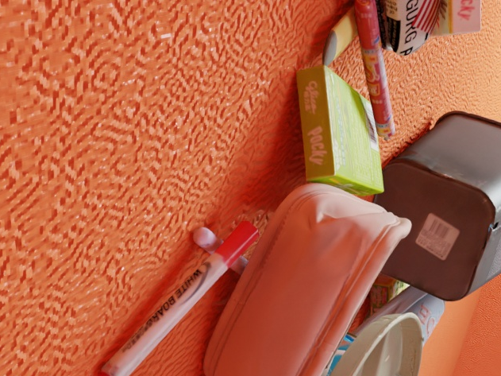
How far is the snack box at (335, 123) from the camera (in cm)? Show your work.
Edge pixels: (330, 68), (342, 189)
Actual size ~ 10.3 cm
Size in pixels = sqrt((342 - 330)**2 + (189 - 68)**2) = 122 px
Focal length ~ 730 px
Distance from the camera = focal length * actual size / size in pixels = 730 * 10.3 / 122 = 61.6 cm
